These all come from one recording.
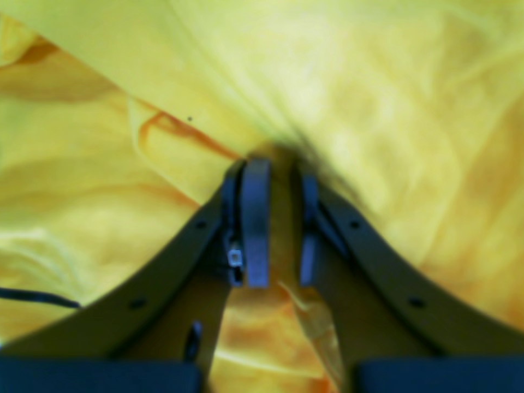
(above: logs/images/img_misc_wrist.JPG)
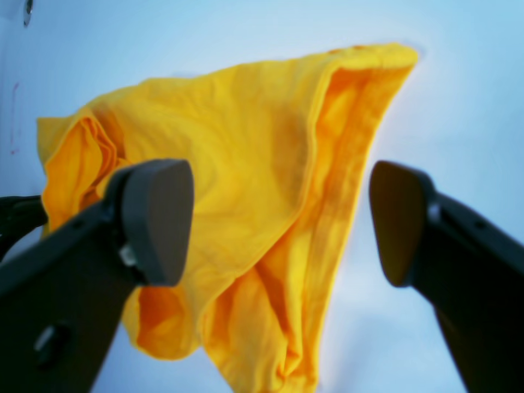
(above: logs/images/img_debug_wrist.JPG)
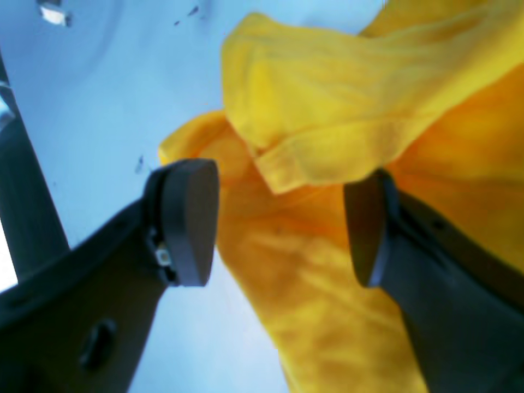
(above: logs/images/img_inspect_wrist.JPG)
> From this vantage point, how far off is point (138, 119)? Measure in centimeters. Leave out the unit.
23.8
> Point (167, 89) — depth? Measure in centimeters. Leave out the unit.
22.9
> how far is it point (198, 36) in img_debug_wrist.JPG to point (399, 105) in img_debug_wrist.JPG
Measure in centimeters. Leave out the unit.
17.8
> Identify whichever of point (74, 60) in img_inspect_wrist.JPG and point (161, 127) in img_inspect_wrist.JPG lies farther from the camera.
point (74, 60) in img_inspect_wrist.JPG
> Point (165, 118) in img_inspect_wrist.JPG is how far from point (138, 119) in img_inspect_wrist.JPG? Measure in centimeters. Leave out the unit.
2.6
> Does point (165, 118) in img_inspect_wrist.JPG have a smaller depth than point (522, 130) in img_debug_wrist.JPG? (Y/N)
N
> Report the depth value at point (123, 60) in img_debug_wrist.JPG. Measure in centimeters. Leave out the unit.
32.8
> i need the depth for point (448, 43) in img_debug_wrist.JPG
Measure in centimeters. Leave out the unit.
12.0
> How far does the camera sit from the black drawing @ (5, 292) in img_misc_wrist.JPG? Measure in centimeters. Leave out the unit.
13.0
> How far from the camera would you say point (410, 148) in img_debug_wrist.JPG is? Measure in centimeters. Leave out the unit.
12.8
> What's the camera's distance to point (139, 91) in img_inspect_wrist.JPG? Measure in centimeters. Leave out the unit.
23.9
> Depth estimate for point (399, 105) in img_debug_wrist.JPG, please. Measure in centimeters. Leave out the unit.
13.3
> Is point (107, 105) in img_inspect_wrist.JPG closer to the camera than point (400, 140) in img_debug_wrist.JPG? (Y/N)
N
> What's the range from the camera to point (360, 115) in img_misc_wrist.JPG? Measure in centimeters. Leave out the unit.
10.2
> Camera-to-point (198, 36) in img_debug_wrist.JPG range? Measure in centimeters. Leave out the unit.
24.0
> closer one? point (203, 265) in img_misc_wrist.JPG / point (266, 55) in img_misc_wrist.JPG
point (203, 265) in img_misc_wrist.JPG
